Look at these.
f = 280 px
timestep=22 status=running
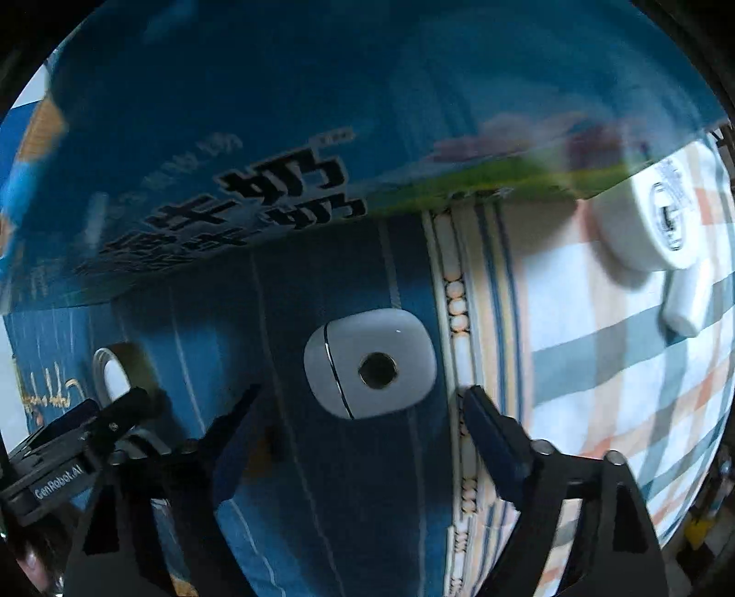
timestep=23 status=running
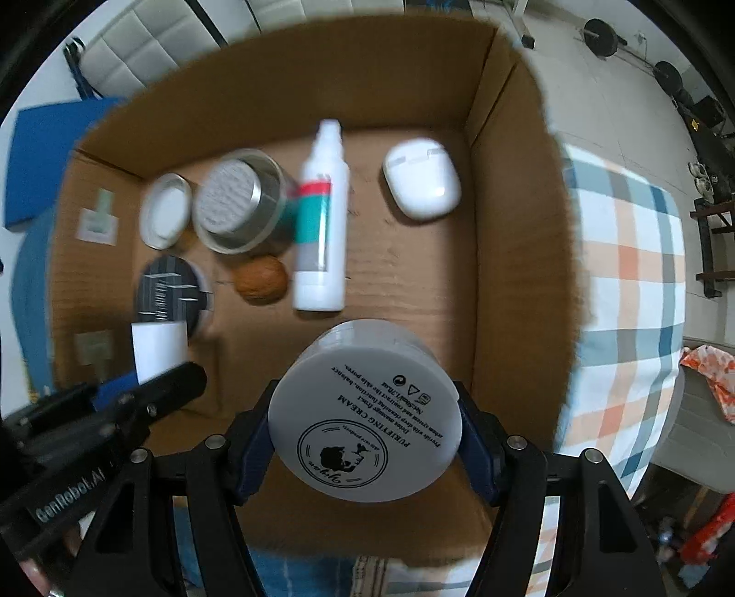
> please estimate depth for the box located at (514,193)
112 millimeters
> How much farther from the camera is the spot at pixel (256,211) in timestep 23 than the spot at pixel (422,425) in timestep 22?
27 millimeters
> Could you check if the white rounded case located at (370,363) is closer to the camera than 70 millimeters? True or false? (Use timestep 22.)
false
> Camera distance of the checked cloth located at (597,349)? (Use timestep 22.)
96 millimeters
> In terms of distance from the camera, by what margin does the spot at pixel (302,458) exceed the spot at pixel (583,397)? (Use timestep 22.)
32 millimeters
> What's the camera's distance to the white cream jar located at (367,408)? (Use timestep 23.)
89 millimeters
